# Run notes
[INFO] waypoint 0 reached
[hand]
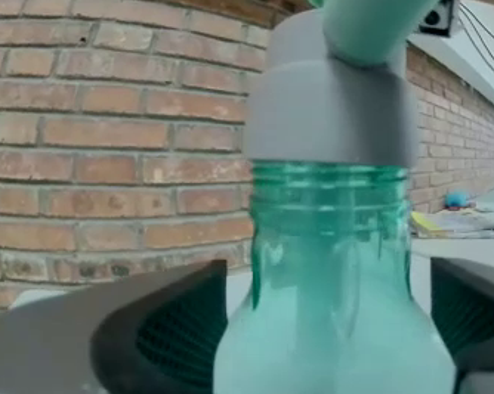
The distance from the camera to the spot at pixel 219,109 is 43.3 centimeters.
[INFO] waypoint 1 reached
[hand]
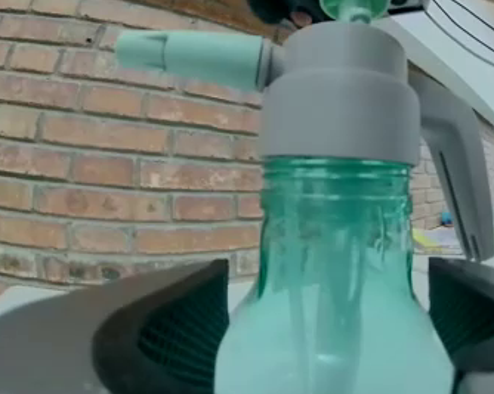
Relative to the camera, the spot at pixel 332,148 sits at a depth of 6.4 centimeters.
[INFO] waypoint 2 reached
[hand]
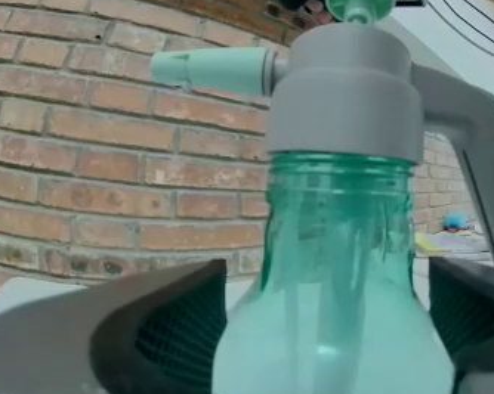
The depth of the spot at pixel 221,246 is 46.5 centimeters.
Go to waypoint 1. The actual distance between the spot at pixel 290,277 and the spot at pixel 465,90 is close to 123.1 centimeters.
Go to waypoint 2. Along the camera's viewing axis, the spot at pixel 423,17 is 42.1 centimeters out.
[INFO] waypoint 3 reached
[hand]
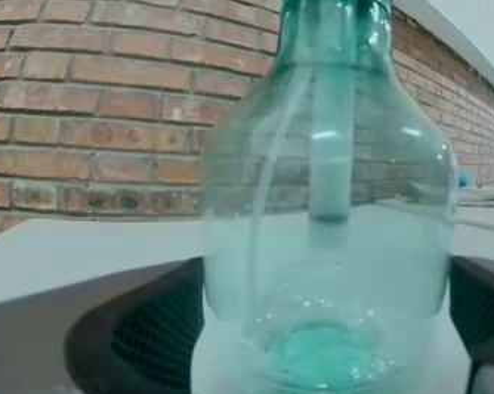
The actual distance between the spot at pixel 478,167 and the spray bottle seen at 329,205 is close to 141.9 centimeters.
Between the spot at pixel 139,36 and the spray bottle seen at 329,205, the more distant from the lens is the spot at pixel 139,36.
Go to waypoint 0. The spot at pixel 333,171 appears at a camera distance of 7.6 centimeters.
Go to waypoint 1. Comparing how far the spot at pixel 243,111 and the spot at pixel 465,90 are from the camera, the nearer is the spot at pixel 243,111.
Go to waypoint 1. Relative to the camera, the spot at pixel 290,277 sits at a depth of 6.8 centimeters.
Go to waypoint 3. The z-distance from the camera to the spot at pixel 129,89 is 40.2 centimeters.
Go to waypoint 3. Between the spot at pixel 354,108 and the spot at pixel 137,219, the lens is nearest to the spot at pixel 354,108.
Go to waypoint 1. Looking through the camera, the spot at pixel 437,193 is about 71.2 centimeters away.
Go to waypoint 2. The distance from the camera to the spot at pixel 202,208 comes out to 44.8 centimeters.
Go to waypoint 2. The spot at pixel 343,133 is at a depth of 5.4 centimeters.
